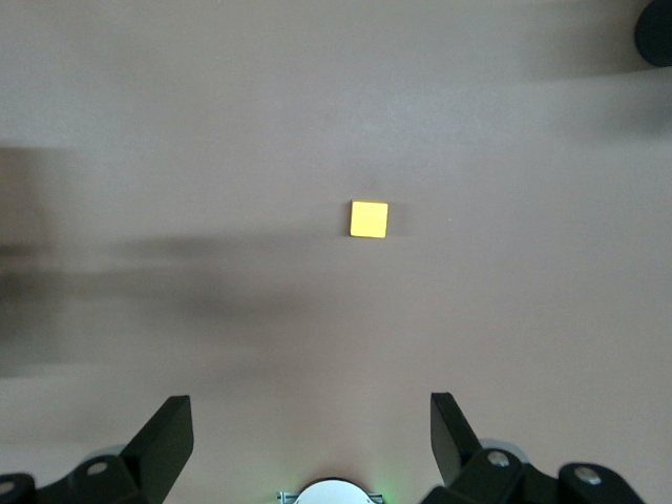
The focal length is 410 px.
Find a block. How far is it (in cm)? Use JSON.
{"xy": [369, 219], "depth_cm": 57.8}
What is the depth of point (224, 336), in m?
0.665
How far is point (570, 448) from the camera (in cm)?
69.7
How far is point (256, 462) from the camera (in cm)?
71.2
